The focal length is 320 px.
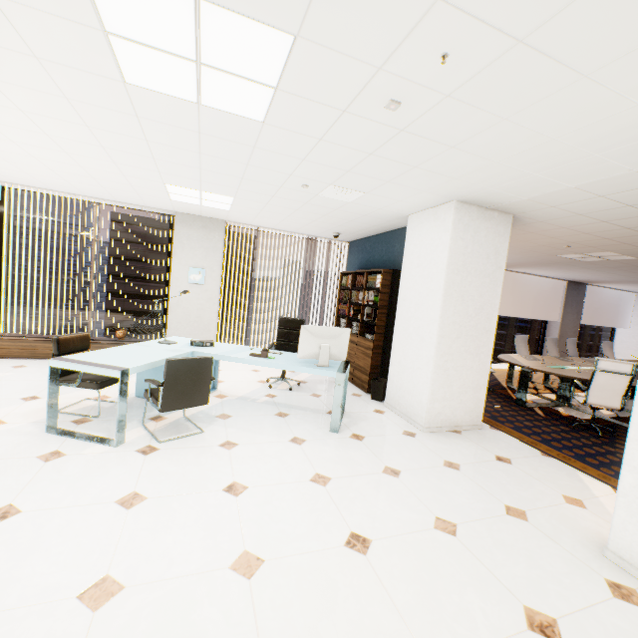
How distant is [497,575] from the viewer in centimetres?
204

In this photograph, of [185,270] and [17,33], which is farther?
[185,270]

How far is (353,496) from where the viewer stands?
268 centimetres

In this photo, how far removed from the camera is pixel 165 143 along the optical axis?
127 inches

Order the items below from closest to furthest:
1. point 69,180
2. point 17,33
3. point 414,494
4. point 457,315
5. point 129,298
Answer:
point 17,33, point 414,494, point 457,315, point 69,180, point 129,298

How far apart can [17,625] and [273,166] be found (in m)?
3.83

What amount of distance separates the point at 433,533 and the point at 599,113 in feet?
10.1

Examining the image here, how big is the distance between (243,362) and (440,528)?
2.69m

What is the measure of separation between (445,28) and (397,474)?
3322mm

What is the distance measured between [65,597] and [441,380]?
12.9ft

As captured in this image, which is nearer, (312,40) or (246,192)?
(312,40)

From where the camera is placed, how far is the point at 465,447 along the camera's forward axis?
3893mm

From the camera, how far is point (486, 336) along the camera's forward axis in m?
4.41

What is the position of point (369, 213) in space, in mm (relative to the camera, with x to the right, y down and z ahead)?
(797, -1665, 5051)

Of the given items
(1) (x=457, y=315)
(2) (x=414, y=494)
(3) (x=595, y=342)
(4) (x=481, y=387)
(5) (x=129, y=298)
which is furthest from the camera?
(3) (x=595, y=342)

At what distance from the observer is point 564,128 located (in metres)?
2.24

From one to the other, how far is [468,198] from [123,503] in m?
4.56

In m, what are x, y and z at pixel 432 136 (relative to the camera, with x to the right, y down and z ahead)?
(0.90, -1.46, 2.54)

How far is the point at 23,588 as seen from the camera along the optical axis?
1638mm

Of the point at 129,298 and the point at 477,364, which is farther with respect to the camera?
the point at 129,298

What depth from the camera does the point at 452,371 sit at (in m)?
4.26

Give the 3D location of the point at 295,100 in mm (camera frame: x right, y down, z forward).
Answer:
(-166, -1549, 2258)

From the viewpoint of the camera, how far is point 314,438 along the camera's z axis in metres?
3.70
